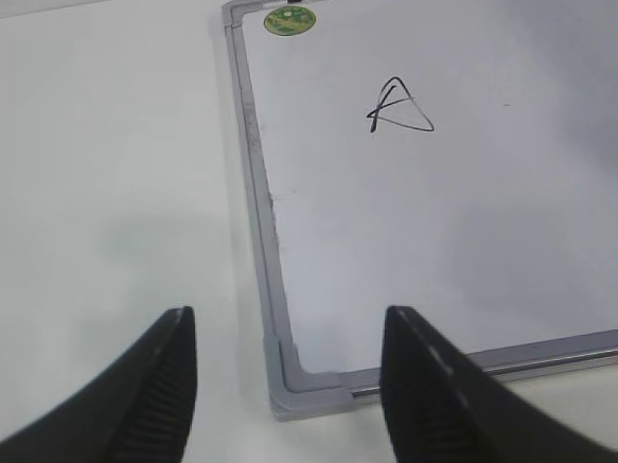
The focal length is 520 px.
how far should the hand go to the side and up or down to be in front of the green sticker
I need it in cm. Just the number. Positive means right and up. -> (0.5, 6.1)
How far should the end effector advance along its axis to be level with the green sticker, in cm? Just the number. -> 38.5
